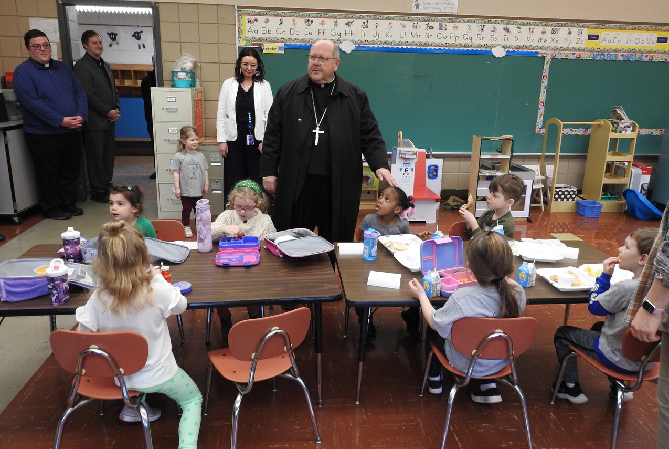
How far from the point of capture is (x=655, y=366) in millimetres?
2166

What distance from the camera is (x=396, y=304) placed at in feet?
7.14

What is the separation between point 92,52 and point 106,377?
15.5 ft

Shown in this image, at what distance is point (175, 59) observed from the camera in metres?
5.75

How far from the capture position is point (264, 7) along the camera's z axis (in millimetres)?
5660

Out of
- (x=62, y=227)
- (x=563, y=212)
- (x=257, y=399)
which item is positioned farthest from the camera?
(x=563, y=212)

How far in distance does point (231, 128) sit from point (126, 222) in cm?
225

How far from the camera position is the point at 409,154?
5.53 metres

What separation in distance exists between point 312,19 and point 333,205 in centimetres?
325

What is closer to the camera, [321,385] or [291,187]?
[321,385]

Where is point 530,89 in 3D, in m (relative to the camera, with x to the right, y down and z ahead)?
(2.41, -1.66, 6.22)

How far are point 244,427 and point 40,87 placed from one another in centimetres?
432

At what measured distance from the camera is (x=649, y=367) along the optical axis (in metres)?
2.14

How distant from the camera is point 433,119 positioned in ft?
20.5

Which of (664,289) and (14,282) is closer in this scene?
(664,289)

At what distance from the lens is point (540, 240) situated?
293cm

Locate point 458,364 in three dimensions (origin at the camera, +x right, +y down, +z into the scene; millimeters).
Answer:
(537, 608, 2199)

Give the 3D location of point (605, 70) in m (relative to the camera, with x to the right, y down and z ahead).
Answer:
(3.35, -1.90, 6.26)

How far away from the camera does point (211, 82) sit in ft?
19.2

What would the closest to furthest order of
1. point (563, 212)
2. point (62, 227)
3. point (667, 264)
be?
1. point (667, 264)
2. point (62, 227)
3. point (563, 212)

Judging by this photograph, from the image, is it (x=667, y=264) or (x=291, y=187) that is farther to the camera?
(x=291, y=187)

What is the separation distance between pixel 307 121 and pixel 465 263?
140 centimetres

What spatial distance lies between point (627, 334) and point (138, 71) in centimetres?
960
